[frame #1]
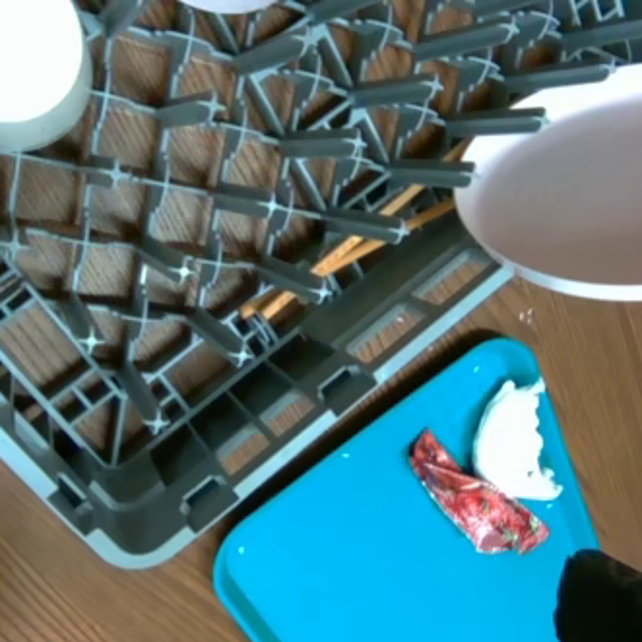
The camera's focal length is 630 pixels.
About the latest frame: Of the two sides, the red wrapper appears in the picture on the right.
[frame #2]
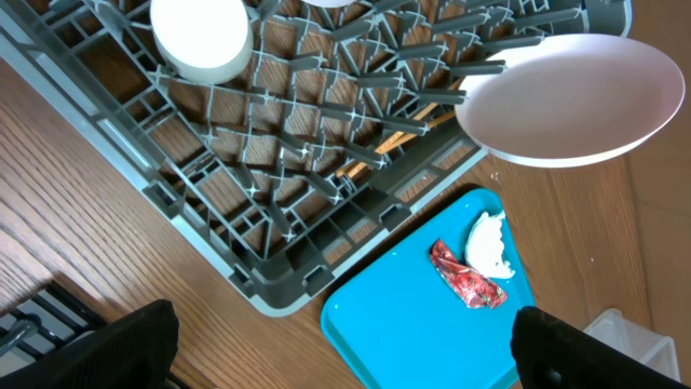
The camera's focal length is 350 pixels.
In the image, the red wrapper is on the right.
